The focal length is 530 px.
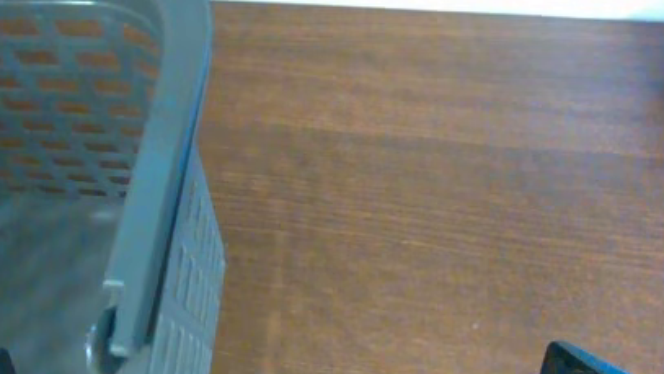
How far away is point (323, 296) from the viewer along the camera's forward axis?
0.440 metres

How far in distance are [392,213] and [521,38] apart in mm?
227

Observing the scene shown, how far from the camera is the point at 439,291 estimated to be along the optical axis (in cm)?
44.0

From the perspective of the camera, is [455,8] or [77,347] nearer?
[77,347]

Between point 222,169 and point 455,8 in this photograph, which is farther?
point 455,8

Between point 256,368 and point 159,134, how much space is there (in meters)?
0.277

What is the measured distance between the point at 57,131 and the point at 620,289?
1.478 ft

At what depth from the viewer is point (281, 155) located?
0.495 m

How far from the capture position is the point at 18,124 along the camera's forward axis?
0.372 meters

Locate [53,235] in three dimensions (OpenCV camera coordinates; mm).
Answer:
(-260, 46, 471)

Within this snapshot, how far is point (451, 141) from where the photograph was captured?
1.627 ft

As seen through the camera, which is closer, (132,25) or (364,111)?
(132,25)

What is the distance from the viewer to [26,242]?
1.538 ft

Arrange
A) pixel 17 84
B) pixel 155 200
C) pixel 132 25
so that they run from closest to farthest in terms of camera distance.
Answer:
pixel 155 200 → pixel 132 25 → pixel 17 84

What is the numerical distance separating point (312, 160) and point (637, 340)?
0.295 meters

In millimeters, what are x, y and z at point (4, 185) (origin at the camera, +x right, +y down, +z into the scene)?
(-305, -2, 464)

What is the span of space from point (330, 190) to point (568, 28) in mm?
290

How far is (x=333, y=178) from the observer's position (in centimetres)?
48.4

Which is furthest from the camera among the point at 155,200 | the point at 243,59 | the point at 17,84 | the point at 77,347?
the point at 243,59

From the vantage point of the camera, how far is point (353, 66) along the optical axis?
534 mm

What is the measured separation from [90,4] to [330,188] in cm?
26.9

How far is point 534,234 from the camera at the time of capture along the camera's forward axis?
0.458m

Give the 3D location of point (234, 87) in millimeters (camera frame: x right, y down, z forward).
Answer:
(-100, -100, 529)
